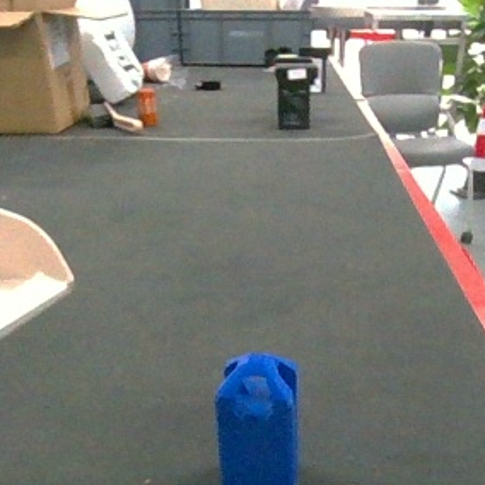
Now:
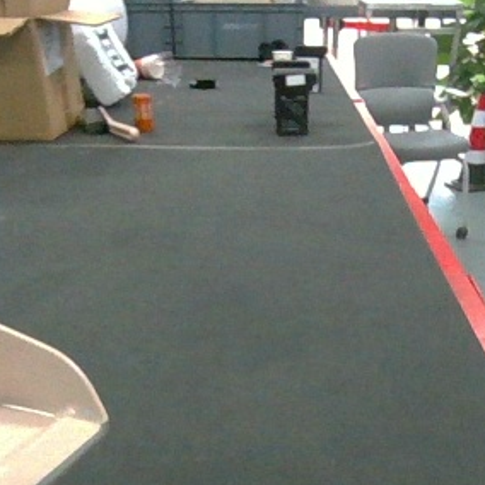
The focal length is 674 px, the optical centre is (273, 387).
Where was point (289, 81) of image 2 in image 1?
[291, 74]
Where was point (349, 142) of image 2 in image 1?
[349, 134]
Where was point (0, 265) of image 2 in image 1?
hidden
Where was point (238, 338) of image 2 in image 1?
[230, 300]
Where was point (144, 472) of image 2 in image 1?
[130, 411]
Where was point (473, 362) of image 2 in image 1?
[463, 321]
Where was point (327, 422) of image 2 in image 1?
[314, 371]
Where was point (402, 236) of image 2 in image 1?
[398, 214]
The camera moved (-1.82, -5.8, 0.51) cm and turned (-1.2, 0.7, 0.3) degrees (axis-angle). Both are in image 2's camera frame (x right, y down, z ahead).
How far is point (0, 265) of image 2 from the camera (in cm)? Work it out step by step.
Match in image 1: hidden, so can't triangulate
Estimated depth ≈ 90.0 cm
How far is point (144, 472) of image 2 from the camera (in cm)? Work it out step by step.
Match in image 1: (130, 411)
Lens distortion: small
Corrected for the turn = (130, 411) rotated by (1.2, -0.7, -0.3) degrees = (122, 398)
Parallax in y = 398 - 472 = -74 px
Pixels from centre = 398 - 387 = 11 px
Depth = (focal length * move down - pixels from centre * move ahead) / parallax = (674 * (-5.8) - 11 * 0.51) / (-74) = (-3909.2 - 5.61) / (-74) = -3914.81 / (-74) = 52.9 cm
